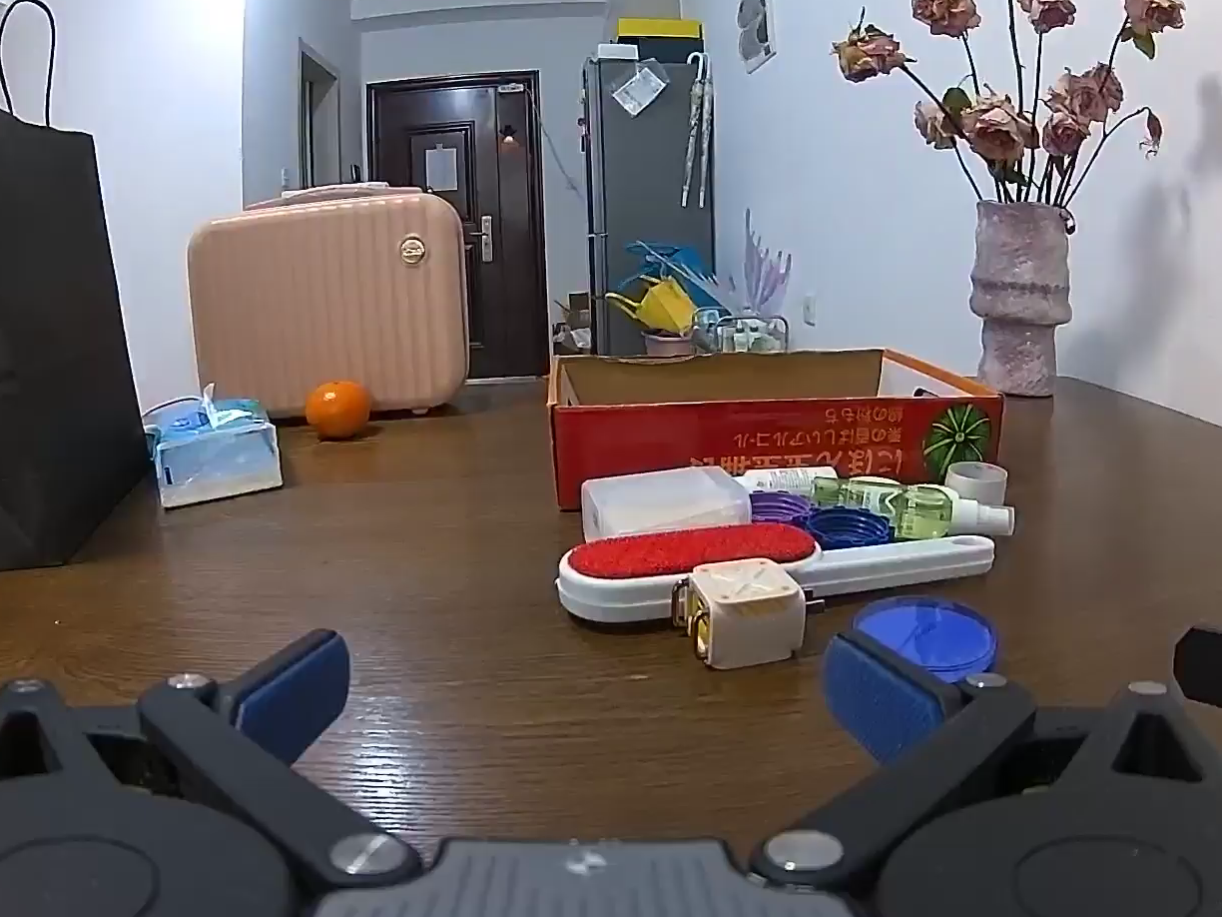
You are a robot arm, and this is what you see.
### I want to know how far the pink case near (329, 301) is from the camera.
730 millimeters

### Can you tell whether the cream cube charger is broader than 92 millimeters?
No

### I need to know which is nearer the camera, the red cardboard box or the white case near (664, 500).
The white case

### Quick one: depth of the blue round lid?
284 millimeters

### please estimate depth for the tissue pack
522 millimeters

### Could you check which is nearer to the camera, the cream cube charger or the black paper bag?
The cream cube charger

